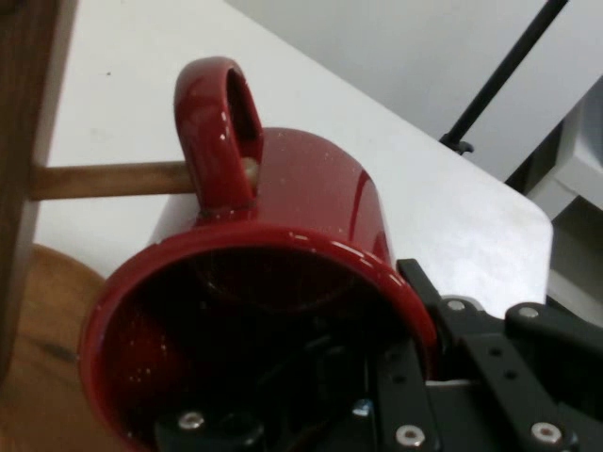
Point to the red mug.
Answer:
(311, 206)

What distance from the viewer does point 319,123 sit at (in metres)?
0.51

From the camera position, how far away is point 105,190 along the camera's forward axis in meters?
0.16

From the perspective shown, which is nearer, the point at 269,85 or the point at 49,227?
the point at 49,227

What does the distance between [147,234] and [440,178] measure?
29.0 centimetres

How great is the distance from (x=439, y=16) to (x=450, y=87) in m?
0.12

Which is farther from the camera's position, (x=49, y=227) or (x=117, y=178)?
(x=49, y=227)

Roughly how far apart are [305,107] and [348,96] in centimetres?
6.3

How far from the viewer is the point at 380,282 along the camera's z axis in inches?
5.23

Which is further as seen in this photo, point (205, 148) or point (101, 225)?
point (101, 225)

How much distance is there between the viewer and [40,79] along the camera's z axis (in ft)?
0.43

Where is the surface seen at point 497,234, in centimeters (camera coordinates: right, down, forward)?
(17.2, 0.8, 50.7)

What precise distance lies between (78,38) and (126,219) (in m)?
0.18

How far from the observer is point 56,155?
0.36 metres

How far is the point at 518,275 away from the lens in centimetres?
48.0

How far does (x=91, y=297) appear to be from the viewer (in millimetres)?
289

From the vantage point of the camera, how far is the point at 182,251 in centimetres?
12.8

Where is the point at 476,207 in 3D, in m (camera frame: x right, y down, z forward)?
(0.159, -0.016, 0.522)
